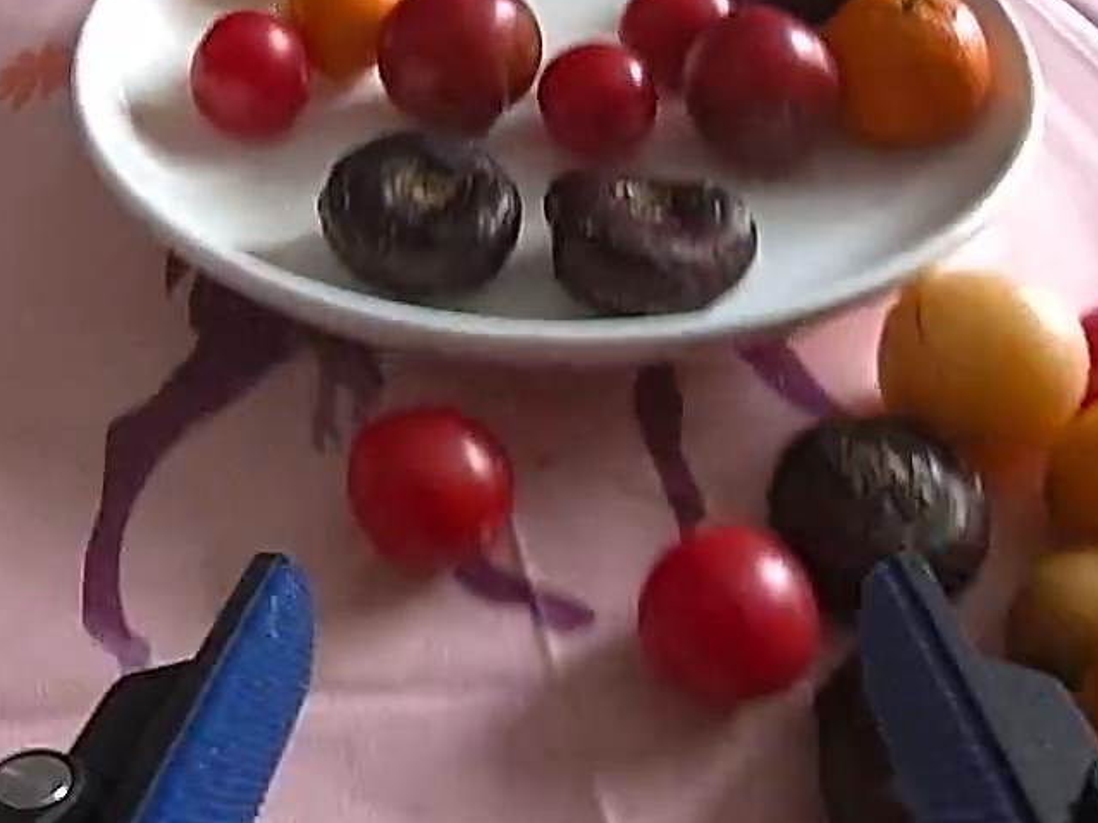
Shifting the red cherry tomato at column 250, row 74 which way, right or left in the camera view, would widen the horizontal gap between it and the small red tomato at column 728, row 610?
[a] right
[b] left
b
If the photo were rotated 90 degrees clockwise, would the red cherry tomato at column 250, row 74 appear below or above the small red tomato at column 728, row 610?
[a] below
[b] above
b
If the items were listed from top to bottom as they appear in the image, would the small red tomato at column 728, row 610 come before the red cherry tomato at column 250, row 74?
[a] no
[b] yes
a
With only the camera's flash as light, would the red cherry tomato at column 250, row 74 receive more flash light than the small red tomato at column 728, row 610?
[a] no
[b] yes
a
